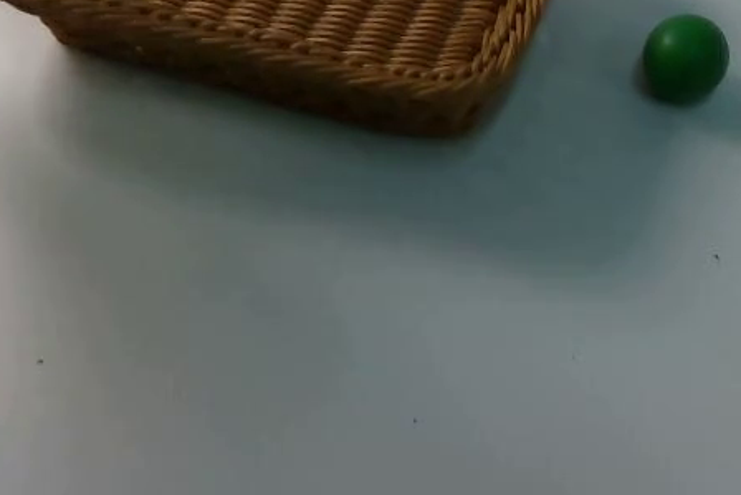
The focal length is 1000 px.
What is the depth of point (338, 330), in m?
0.43
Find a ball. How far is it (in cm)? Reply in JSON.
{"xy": [683, 58], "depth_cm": 49.2}
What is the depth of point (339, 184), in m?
0.48
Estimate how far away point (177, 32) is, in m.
0.47
